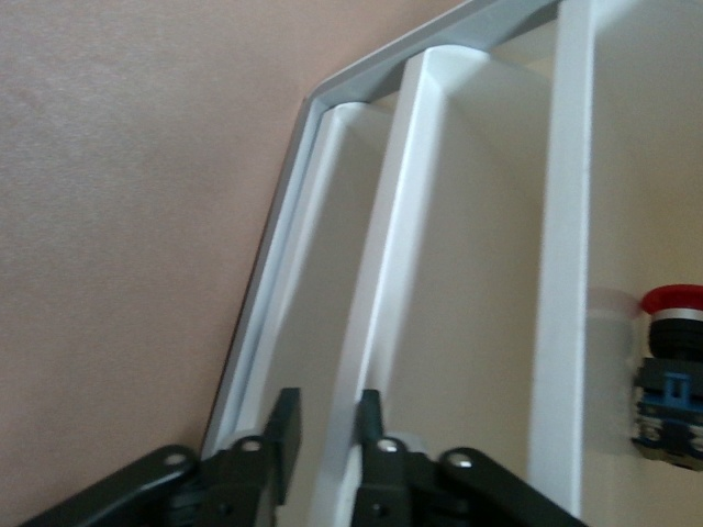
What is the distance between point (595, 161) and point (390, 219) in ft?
0.336

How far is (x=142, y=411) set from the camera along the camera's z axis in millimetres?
177

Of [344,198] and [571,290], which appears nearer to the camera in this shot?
[571,290]

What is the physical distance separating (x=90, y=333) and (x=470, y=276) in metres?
0.160

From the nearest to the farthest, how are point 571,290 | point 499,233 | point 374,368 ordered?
point 571,290, point 374,368, point 499,233

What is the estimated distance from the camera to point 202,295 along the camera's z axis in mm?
201

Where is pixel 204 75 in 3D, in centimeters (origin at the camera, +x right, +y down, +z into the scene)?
(-7.5, -9.6, 21.0)

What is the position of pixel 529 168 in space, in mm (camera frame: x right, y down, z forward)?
(96, -55, 232)

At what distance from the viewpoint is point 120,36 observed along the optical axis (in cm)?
18.2

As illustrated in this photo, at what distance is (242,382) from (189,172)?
102 mm

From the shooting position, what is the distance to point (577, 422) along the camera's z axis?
0.107m

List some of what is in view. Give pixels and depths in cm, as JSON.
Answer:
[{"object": "thin white drawer lip", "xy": [363, 362], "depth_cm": 13.9}, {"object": "red-capped switch", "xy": [669, 379], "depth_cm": 18.2}]

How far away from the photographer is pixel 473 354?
18.9cm

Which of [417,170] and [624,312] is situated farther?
[624,312]

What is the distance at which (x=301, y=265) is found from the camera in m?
0.210

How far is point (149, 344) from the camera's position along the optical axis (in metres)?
0.182

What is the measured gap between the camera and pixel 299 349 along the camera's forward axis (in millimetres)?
197

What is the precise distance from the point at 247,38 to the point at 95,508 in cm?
22.5
